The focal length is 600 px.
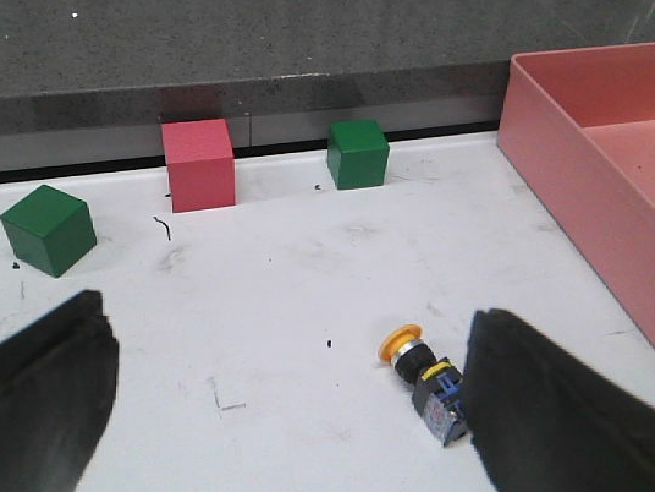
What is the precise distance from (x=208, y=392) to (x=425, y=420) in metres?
0.152

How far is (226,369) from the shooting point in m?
0.445

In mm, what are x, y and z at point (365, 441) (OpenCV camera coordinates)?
(25, 130, 416)

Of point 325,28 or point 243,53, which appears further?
point 325,28

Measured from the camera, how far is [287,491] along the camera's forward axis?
1.271 feet

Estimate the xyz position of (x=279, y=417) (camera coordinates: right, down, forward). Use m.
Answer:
(-0.033, 0.117, 0.421)

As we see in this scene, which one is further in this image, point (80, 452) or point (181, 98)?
point (181, 98)

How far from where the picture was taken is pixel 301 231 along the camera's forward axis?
54.9cm

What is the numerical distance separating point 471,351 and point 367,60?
0.517 m

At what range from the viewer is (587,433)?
8.1 cm

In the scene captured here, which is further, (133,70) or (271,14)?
(271,14)

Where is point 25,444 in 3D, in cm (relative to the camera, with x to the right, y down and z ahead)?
(-4.0, 2.6, 8.1)

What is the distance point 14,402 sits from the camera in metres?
0.077

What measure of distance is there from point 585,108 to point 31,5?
612 millimetres

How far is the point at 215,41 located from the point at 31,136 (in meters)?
0.200

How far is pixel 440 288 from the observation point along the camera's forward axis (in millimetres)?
516

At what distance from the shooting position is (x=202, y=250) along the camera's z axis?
524 mm

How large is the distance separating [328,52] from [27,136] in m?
0.298

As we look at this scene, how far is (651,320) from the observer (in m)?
0.483

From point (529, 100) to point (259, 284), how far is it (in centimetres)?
31.5

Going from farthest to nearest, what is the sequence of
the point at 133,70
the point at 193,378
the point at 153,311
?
the point at 133,70 > the point at 153,311 > the point at 193,378

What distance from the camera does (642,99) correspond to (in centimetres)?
68.3

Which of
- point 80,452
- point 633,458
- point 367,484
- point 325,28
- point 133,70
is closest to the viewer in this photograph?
point 633,458
